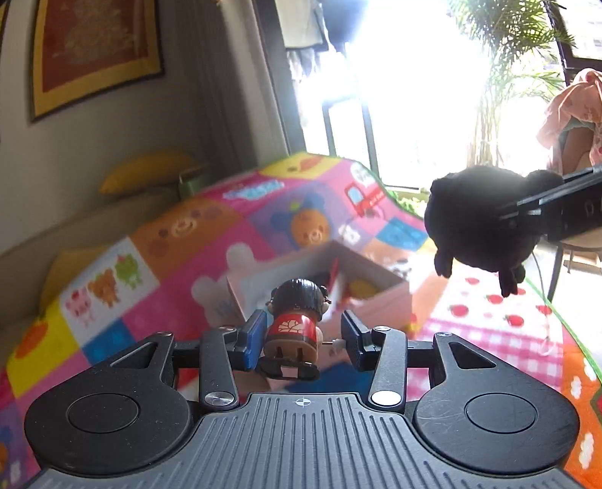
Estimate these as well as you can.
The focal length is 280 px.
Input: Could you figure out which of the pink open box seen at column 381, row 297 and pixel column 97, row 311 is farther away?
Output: pixel column 97, row 311
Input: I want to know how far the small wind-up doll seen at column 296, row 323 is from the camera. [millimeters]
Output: 132 millimetres
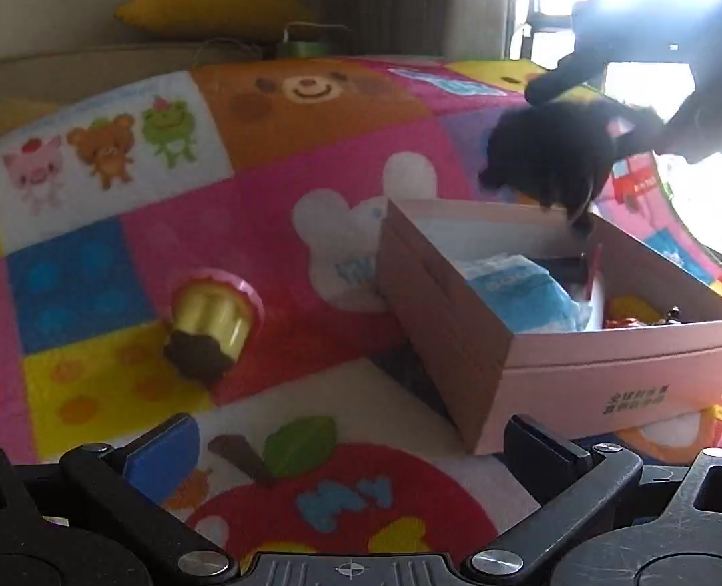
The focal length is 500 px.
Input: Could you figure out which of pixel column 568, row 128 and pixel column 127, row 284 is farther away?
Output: pixel column 127, row 284
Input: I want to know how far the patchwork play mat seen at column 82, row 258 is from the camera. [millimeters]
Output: 319 millimetres
